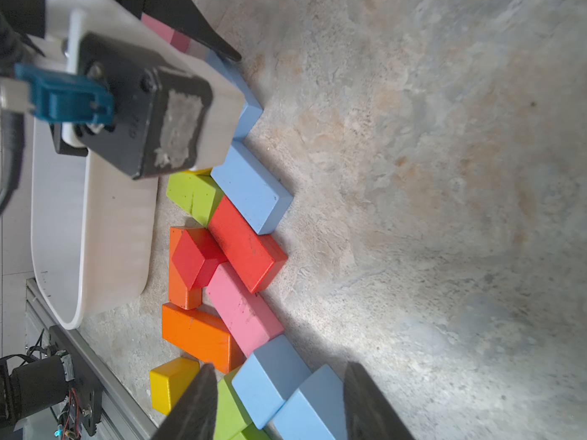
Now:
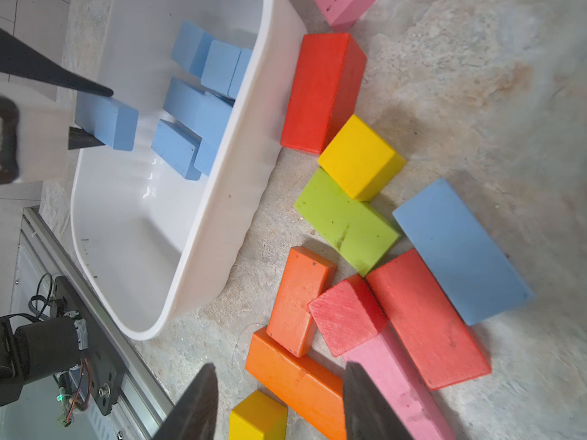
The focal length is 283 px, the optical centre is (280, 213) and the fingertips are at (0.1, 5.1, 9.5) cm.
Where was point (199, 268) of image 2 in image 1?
[104, 257]
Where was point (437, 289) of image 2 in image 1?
[239, 216]
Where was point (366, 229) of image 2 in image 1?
[201, 193]
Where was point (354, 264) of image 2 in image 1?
[200, 221]
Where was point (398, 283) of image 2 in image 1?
[221, 223]
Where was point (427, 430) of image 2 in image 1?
[254, 325]
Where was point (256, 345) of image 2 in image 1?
[165, 314]
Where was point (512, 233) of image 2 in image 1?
[279, 163]
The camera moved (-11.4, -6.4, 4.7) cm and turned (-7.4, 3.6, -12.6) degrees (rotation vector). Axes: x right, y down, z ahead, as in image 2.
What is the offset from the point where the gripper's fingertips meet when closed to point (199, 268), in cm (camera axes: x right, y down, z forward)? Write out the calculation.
In image 1: (104, 257)
Lens distortion: small
Corrected for the turn = (104, 257) rotated by (7.4, -3.6, 12.6) degrees = (77, 179)
Shift in x = 77 - 199 = -122 px
Pixels from centre = 77 - 280 = -203 px
Depth = (focal length · move right - pixels from centre · move ahead) / shift = (283 · (-11.4) - (-203) · 4.7) / (-122) = (-3226.2 - (-954.1)) / (-122) = -2272.1 / (-122) = 18.6 cm
Right of the camera ≈ -5.3 cm
Down from the camera ≈ 3.3 cm
From the fingertips = (right, down, depth) - fingertips = (-5.3, 3.3, 18.6) - (0.1, 5.1, 9.5) = (-5.4, -1.8, 9.1) cm
Would the fingertips close on that exact spot? no
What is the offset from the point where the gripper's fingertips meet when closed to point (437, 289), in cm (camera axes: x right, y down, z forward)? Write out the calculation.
In image 1: (239, 216)
Lens distortion: small
Corrected for the turn = (239, 216) rotated by (7.4, -3.6, 12.6) degrees = (225, 168)
Shift in x = 225 - 437 = -212 px
Pixels from centre = 225 - 280 = -55 px
Depth = (focal length · move right - pixels from centre · move ahead) / shift = (283 · (-11.4) - (-55) · 4.7) / (-212) = (-3226.2 - (-258.5)) / (-212) = -2967.7 / (-212) = 14.0 cm
Right of the camera ≈ 7.8 cm
Down from the camera ≈ 3.5 cm
From the fingertips = (right, down, depth) - fingertips = (7.8, 3.5, 14.0) - (0.1, 5.1, 9.5) = (7.7, -1.6, 4.5) cm
Would the fingertips close on that exact spot? no
